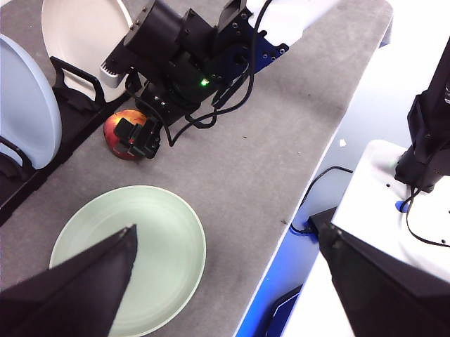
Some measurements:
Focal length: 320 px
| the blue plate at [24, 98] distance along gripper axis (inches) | 13.5 |
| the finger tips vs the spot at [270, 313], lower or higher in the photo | higher |
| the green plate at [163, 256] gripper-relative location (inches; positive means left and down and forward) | [3.6, 7.5, 9.8] |
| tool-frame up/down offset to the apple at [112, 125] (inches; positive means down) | 1.3 |
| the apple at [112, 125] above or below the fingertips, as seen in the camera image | above |
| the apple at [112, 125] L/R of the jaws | left |
